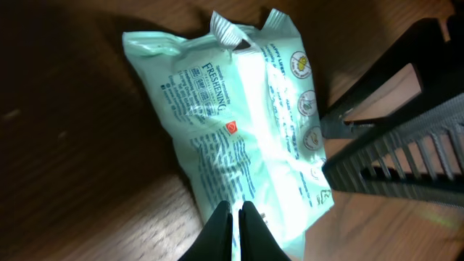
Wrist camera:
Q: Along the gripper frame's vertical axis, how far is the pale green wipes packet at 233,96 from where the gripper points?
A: up by 4.1 cm
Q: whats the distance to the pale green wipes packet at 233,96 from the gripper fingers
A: 4.8 cm
